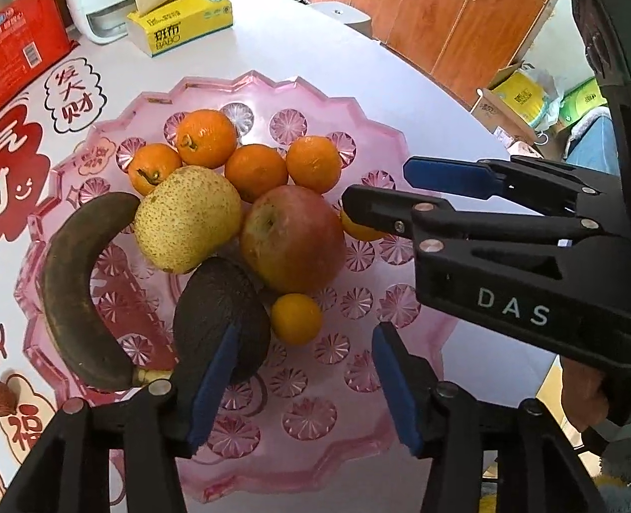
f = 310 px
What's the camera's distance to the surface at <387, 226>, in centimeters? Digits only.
12.4
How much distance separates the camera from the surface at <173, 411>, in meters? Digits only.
0.068
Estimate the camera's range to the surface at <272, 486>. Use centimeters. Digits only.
11.2
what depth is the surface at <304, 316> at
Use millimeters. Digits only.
173
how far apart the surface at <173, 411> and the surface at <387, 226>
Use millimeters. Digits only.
102
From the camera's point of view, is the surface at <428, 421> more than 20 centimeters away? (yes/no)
No.
